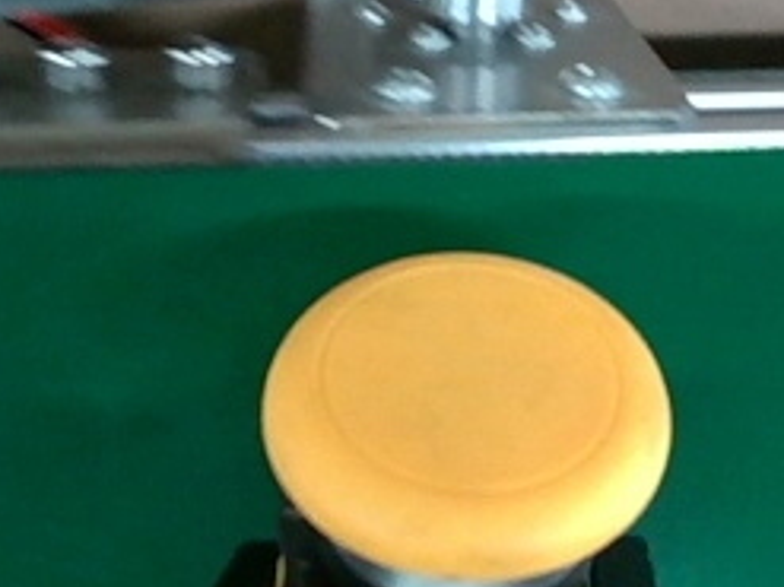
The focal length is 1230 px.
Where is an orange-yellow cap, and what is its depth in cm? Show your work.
Position in the image: (461, 417)
Edge pixels: (261, 417), (671, 417)
Span in pixels = 671 - 261 = 410 px
Physical span ≈ 4.1 cm
Depth = focal length × physical span / span in pixels = 1230 × 4.1 / 410 = 12.3 cm
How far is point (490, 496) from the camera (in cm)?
11.5
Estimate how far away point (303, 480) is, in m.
0.117
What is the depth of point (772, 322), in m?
0.166
